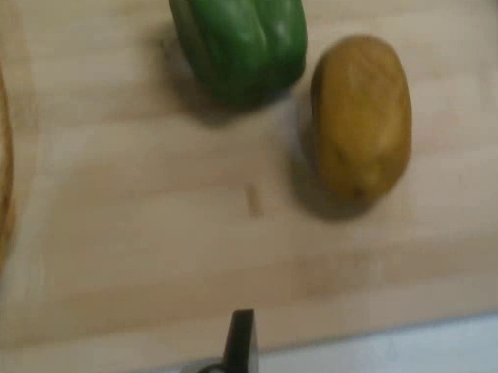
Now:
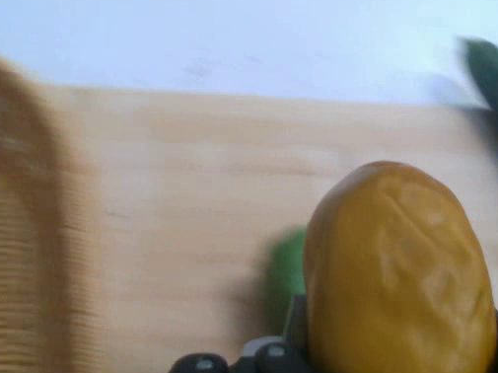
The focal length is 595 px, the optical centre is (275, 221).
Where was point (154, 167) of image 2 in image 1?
out of view
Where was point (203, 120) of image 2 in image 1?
out of view
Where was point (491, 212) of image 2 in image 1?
out of view
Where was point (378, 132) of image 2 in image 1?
out of view
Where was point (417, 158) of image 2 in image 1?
out of view
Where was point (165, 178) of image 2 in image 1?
out of view
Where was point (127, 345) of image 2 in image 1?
[53, 102]
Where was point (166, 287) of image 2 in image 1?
[82, 43]
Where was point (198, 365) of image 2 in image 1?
on the gripper
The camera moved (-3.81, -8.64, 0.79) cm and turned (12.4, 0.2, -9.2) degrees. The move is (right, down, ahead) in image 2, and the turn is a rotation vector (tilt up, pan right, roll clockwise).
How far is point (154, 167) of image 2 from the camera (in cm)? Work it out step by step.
In image 1: out of view, so can't triangulate
Depth ≈ 41.3 cm
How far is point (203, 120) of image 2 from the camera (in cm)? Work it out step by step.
In image 1: out of view, so can't triangulate
Depth ≈ 43.7 cm
